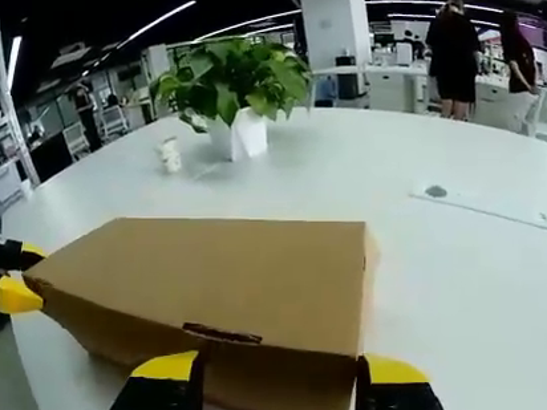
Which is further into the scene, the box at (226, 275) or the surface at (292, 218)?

The surface at (292, 218), by depth.

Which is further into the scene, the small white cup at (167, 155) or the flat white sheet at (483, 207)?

The small white cup, by depth.

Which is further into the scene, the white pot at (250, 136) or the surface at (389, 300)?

The white pot at (250, 136), by depth.

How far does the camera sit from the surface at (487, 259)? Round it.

That's 11 inches.

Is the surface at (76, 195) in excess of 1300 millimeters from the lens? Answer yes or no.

No.

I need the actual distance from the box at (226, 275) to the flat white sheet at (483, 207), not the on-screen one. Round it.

The distance is about 17 inches.

